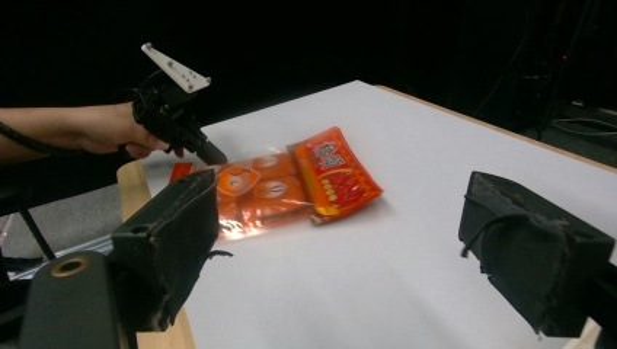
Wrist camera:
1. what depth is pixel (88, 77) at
Roughly 101.3 cm.
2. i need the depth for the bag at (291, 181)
Roughly 41.7 cm.
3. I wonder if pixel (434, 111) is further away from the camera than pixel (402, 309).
Yes.
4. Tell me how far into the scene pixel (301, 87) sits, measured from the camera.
Roughly 142.0 cm.
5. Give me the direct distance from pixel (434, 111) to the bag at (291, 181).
Roughly 32.0 cm.
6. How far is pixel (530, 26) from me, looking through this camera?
Roughly 126.6 cm.
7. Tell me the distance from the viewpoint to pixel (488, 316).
Roughly 25.3 cm.
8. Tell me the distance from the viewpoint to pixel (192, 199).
Roughly 8.2 cm.
